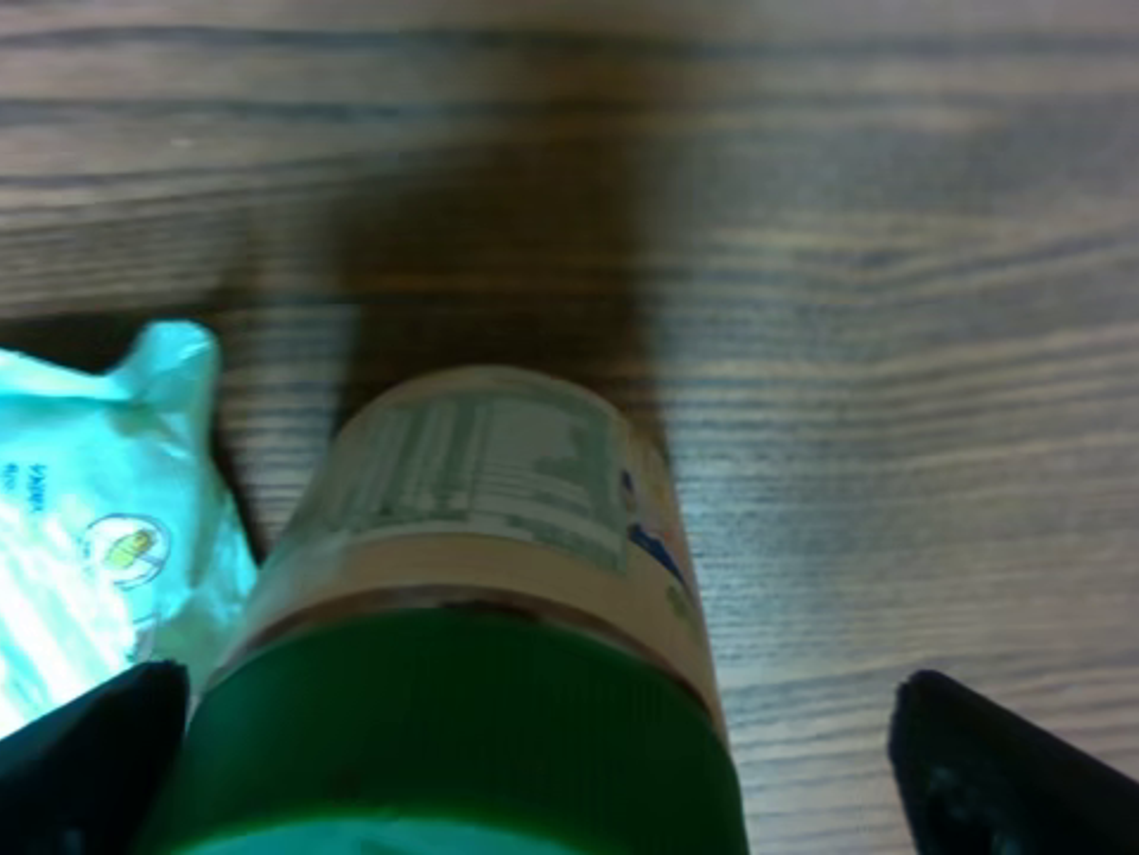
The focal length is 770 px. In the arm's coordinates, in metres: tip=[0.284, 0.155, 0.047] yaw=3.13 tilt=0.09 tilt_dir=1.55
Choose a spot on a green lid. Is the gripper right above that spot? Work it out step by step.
Green lid: at (468, 723)
Where the gripper would land: (544, 469)
Gap right in the picture ≈ -0.006 m
Gap up in the picture ≈ 0.024 m, ignoring height (the point only appears below the landing spot because of the viewpoint)
Picture right, in the arm's axes = (cos(yaw), sin(yaw)) = (cos(3.13), sin(3.13)) = (-1.000, 0.012)
Picture up, in the arm's axes = (-sin(yaw), cos(yaw)) = (-0.012, -1.000)
Move = gap right × picture right + gap up × picture up = -0.006 × (-1.000, 0.012) + 0.024 × (-0.012, -1.000) = (0.006, -0.024) m
New position = tip + move = (0.284, 0.155) + (0.006, -0.024) = (0.290, 0.131) m
Length of the move = √(0.006² + (-0.024)²) = 0.025 m
Lined up (within 0.02 m)? 0.025 ≥ 0.02, so no
